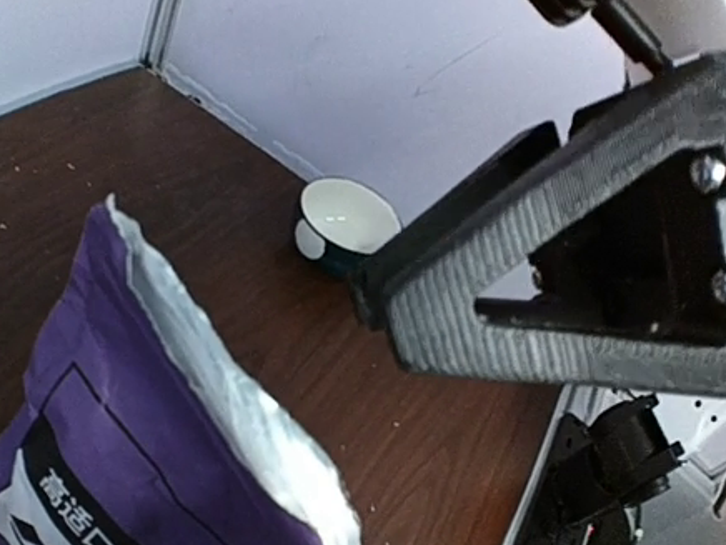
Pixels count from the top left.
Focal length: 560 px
Input: Need depth of the spot at (417, 132) from the camera. Give it in inches. Just the number.
Output: 25.7
Input: Need depth of the spot at (197, 210) from the camera. Give it in inches. Just the number.
Output: 22.4
Input: Need depth of the spot at (288, 302) from the camera. Give it in inches. Just the number.
Output: 21.2
Input: Need depth of the spot at (427, 424) from the camera. Give it in inches. Just the number.
Output: 20.0
Input: Need depth of the spot at (720, 180) from the camera. Give it in inches. Just the number.
Output: 3.4
Input: Need depth of the spot at (89, 512) from the camera. Give it in inches. Just the number.
Output: 5.0
Input: So is the spot at (576, 215) further from the camera than 6 inches, would you say? (Y/N)
Output: N
Input: Taking depth into account, what's the distance between the spot at (576, 215) and the spot at (417, 132) in inches? Just the number.
Output: 22.9
